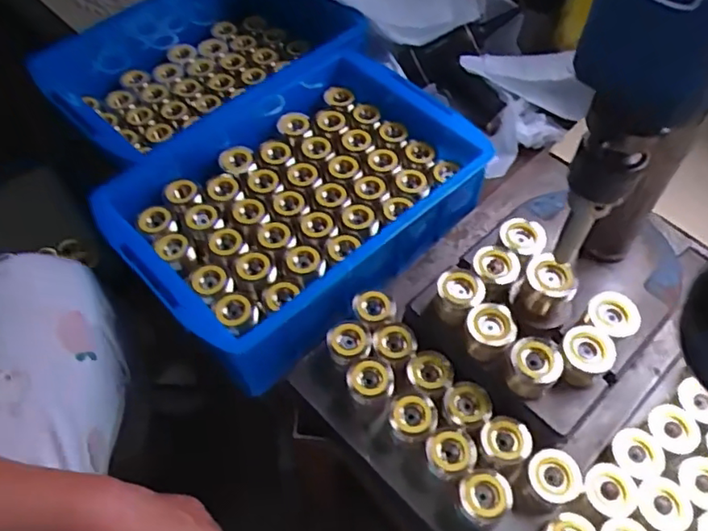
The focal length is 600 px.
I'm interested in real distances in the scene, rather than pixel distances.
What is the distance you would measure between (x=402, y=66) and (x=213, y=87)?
0.802 feet

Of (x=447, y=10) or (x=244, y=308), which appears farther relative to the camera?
(x=447, y=10)

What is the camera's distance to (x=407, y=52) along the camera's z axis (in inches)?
30.13

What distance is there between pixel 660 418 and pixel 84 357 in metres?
0.499

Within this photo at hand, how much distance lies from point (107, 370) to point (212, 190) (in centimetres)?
20.3

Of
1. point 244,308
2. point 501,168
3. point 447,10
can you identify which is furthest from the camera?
point 447,10

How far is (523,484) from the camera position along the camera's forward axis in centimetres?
49.9

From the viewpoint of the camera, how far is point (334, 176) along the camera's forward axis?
634 millimetres

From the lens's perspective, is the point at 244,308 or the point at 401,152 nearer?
the point at 244,308

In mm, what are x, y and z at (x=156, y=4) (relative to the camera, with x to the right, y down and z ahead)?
(-263, -347, 795)

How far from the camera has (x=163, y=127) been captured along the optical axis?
71.7 cm

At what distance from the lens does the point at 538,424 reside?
0.486 m

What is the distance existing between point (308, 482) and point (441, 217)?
1.431 ft

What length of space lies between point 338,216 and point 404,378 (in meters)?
0.176

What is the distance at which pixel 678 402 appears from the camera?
528mm

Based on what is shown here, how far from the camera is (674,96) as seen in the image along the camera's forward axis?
0.294 metres

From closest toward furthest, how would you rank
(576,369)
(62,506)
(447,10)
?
(62,506) < (576,369) < (447,10)

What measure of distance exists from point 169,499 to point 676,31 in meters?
0.471

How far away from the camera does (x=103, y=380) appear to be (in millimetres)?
532

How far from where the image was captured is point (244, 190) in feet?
2.028

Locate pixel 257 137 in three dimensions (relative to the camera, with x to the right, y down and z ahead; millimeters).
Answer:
(-106, -140, 654)

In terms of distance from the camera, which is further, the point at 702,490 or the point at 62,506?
the point at 702,490

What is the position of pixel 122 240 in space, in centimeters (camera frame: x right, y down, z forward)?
(-20.8, -2.2, 53.8)
